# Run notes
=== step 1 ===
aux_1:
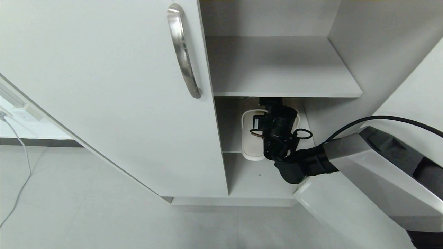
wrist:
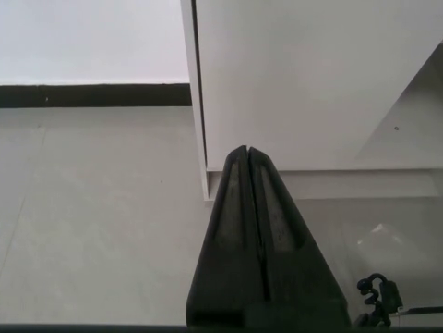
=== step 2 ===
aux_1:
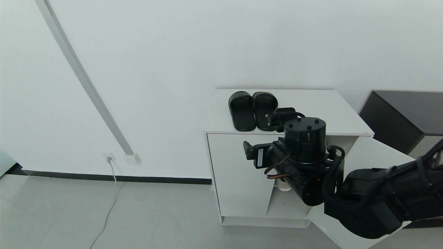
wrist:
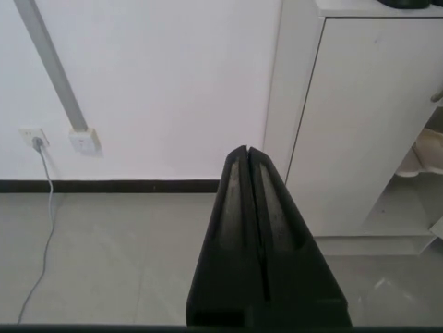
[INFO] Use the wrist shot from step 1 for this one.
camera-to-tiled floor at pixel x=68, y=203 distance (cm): 64.4
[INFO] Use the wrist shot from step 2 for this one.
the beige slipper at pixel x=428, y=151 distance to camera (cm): 83.7
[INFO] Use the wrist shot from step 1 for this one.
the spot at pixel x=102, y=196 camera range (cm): 65.4
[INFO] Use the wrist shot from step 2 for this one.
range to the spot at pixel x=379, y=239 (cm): 103.3
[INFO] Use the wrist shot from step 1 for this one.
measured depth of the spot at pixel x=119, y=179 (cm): 67.4
